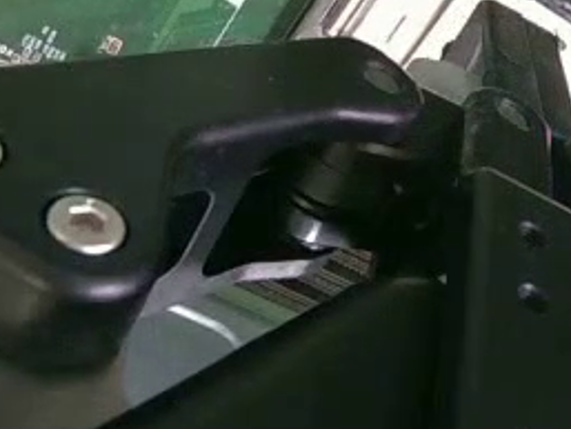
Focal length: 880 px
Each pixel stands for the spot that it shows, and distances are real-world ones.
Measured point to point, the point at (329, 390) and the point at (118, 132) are 0.031 metres apart.
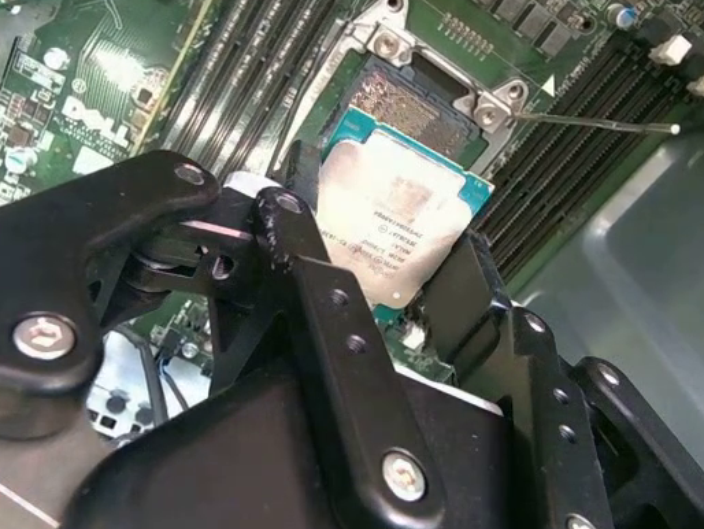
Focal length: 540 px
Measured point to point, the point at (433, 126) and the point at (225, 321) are 0.132 metres apart.
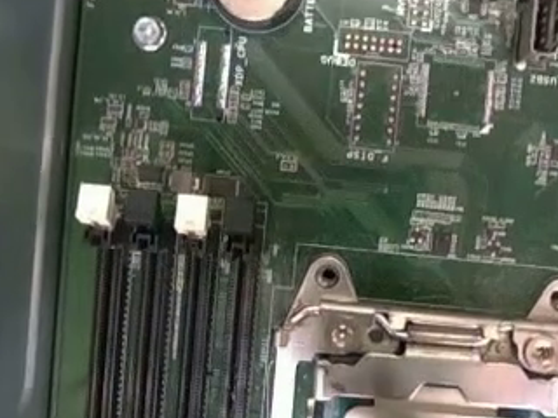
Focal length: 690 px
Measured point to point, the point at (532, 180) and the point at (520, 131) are 0.012 metres apart.
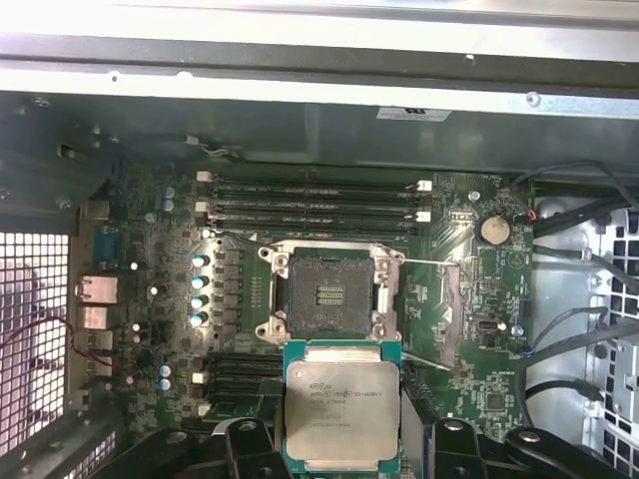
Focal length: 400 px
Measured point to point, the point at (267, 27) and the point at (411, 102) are 0.212 metres apart.
